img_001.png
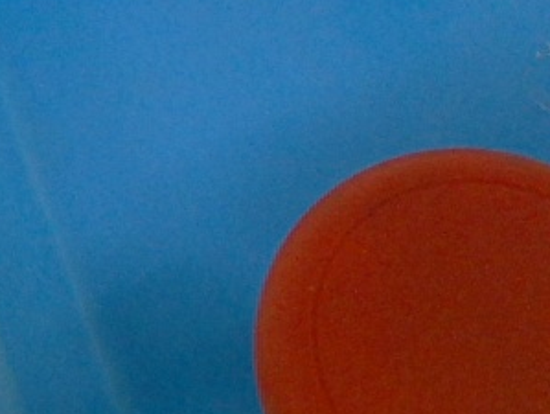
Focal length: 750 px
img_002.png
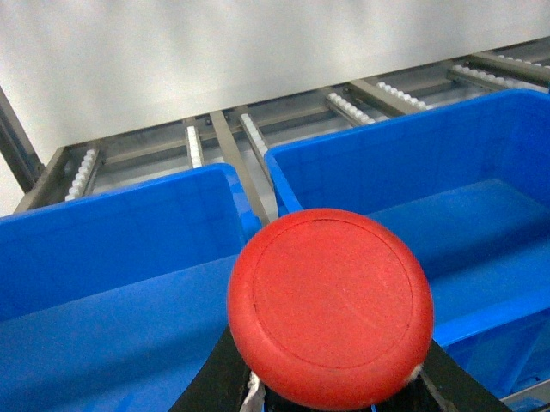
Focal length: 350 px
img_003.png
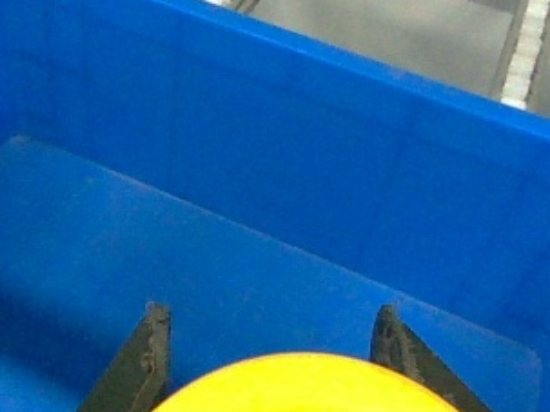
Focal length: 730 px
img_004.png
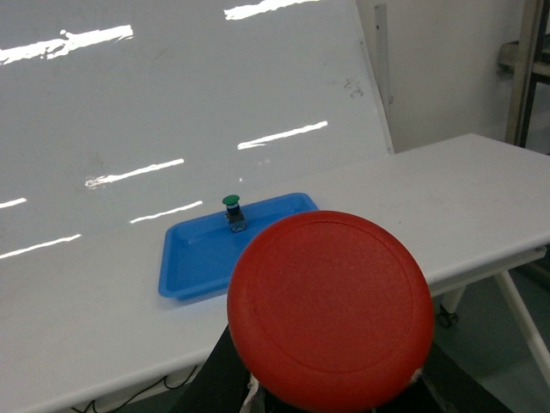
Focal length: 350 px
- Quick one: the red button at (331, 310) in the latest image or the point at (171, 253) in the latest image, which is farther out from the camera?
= point at (171, 253) in the latest image
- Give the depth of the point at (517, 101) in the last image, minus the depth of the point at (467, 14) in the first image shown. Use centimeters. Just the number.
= 107.2
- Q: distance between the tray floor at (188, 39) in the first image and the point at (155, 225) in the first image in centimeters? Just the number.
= 4.9
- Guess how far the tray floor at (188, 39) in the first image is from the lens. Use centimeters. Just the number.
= 17.2
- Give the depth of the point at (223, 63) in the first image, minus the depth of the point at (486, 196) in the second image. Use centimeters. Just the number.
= -40.3
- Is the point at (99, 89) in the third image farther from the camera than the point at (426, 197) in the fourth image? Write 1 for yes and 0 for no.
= 0
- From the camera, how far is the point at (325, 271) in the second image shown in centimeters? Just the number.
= 6.4
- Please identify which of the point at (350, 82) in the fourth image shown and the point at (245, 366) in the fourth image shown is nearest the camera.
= point at (245, 366) in the fourth image shown
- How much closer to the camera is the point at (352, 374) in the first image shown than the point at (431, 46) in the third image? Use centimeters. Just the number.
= 95.1
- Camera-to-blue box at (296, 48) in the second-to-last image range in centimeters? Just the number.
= 38.0
